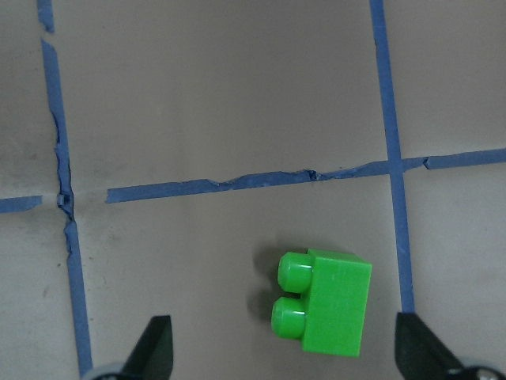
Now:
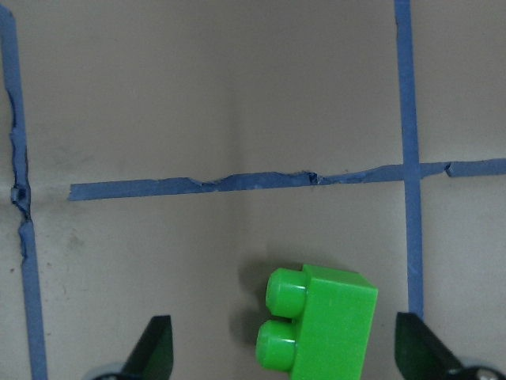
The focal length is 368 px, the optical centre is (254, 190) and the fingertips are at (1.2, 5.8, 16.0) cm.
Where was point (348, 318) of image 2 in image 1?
[348, 290]
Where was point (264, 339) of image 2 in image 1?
[278, 312]
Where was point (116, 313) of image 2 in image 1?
[150, 297]
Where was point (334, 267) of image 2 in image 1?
[334, 250]
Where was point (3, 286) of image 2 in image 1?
[51, 279]
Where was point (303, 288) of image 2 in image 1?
[309, 267]
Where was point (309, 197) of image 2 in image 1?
[310, 191]
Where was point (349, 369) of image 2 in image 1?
[351, 332]
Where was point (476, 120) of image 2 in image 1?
[447, 121]
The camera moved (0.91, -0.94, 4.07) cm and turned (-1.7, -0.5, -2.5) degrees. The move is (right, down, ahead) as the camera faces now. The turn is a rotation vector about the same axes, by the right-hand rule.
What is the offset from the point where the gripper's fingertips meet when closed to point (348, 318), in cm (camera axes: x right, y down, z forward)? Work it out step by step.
In image 1: (348, 290)
Lens distortion: small
With the camera's turn undone = (348, 290) rotated by (1.7, 0.5, 2.5) degrees = (346, 283)
Shift in y = 283 - 318 = -35 px
Pixels from centre = 283 - 190 = 93 px
Depth = (focal length * move down - pixels from centre * move ahead) / shift = (368 * (-0.94) - 93 * 4.07) / (-35) = (-345.92 - 378.51) / (-35) = -724.43 / (-35) = 20.7 cm
Right of the camera = (x - centre x) * depth / focal length = (348 - 254) * 20.7 / 368 = 5.3 cm
Down from the camera = (y - centre y) * depth / focal length = (318 - 190) * 20.7 / 368 = 7.2 cm
From the fingertips = (right, down, depth) - fingertips = (5.3, 7.2, 20.7) - (1.2, 5.8, 16.0) = (4.1, 1.4, 4.7) cm
Is that point where the fingertips would close? no
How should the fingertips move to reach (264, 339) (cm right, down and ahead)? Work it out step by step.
In image 1: (278, 312)
Lens distortion: small
With the camera's turn undone = (278, 312) rotated by (1.7, 0.5, 2.5) degrees = (276, 301)
Shift in y = 301 - 339 = -38 px
Pixels from centre = 301 - 190 = 111 px
Depth = (focal length * move down - pixels from centre * move ahead) / shift = (368 * (-0.94) - 111 * 4.07) / (-38) = (-345.92 - 451.77) / (-38) = -797.69 / (-38) = 21.0 cm
Right of the camera = (x - centre x) * depth / focal length = (264 - 254) * 21.0 / 368 = 0.6 cm
Down from the camera = (y - centre y) * depth / focal length = (339 - 190) * 21.0 / 368 = 8.5 cm
From the fingertips = (right, down, depth) - fingertips = (0.6, 8.5, 21.0) - (1.2, 5.8, 16.0) = (-0.6, 2.7, 5.0) cm
Is that point where the fingertips would close? no
